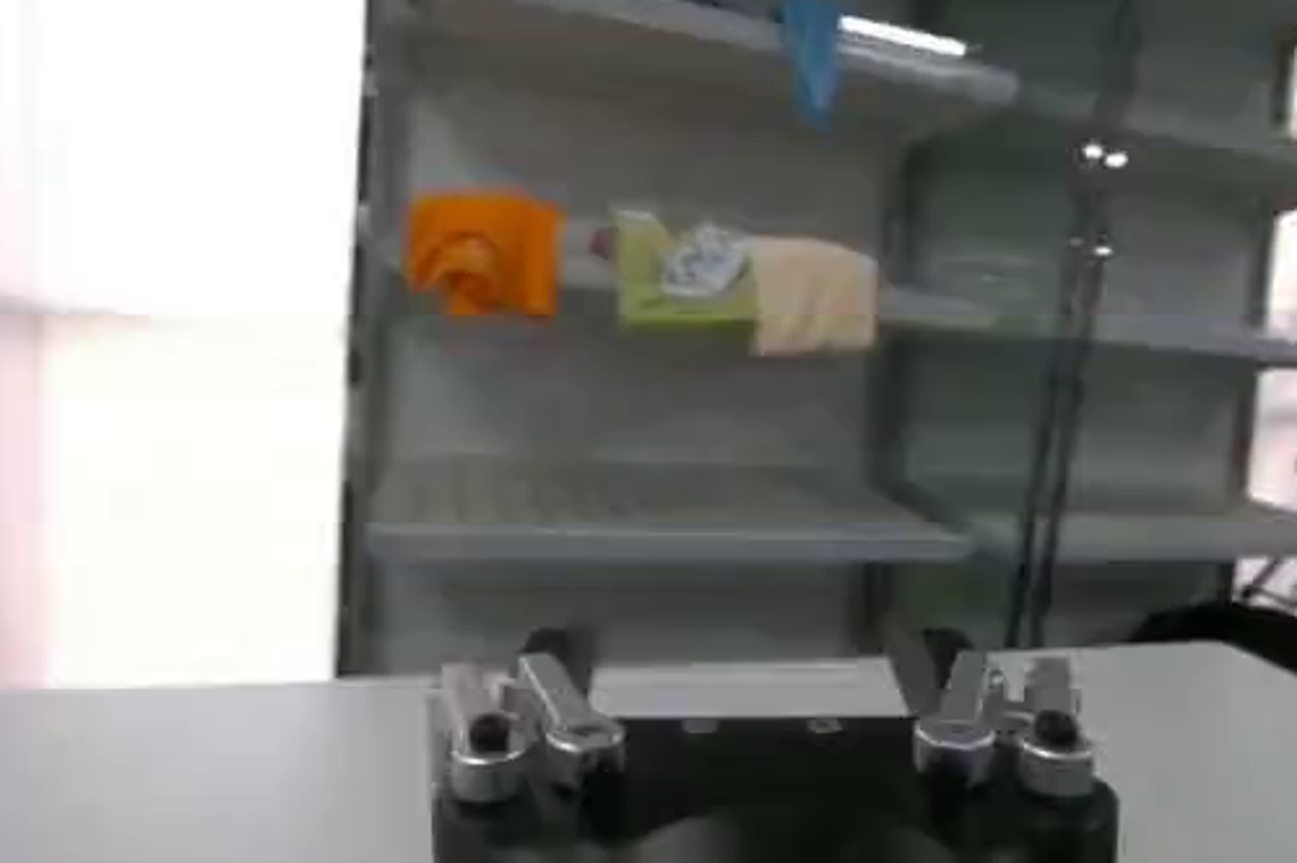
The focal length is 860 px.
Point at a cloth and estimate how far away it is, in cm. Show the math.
Position in the image: (479, 253)
Edge pixels: (406, 251), (554, 255)
Apparent size = sqrt((554 - 406)**2 + (255 - 251)**2) = 148 px
True size ~ 17.8 cm
Depth = focal length * true size / apparent size = 860 * 17.8 / 148 = 103.4 cm
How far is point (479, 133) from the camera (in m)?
1.409
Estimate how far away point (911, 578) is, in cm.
168.6
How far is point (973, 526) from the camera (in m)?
1.402
